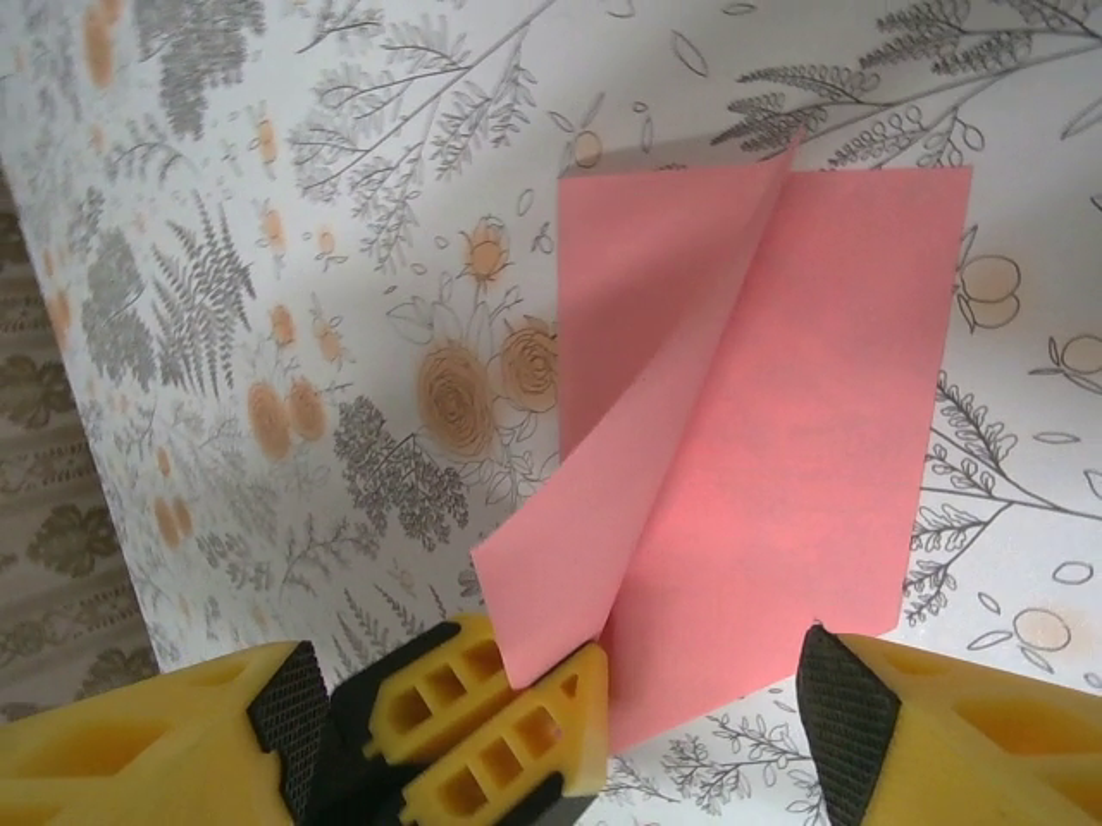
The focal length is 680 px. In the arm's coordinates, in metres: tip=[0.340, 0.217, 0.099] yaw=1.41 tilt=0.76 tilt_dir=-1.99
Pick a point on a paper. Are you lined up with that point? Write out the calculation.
Paper: pixel (810, 396)
Going straight down, the gripper lands at: (814, 489)
Offset right in the image ≈ -0.003 m
Offset up in the image ≈ 0.022 m
Image right, in the arm's axes = (cos(yaw), sin(yaw)) = (cos(1.41), sin(1.41)) = (0.160, 0.987)
Image up, in the arm's axes = (-sin(yaw), cos(yaw)) = (-0.987, 0.160)
Move = offset right × image right + offset up × image up = -0.003 × (0.160, 0.987) + 0.022 × (-0.987, 0.160) = (-0.022, 0.001) m
Goal = tip + move = (0.340, 0.217) + (-0.022, 0.001) = (0.318, 0.218) m
Distance to move = √((-0.022)² + 0.001²) = 0.022 m
Lined up (within 0.02 m)? 0.022 ≥ 0.02, so no
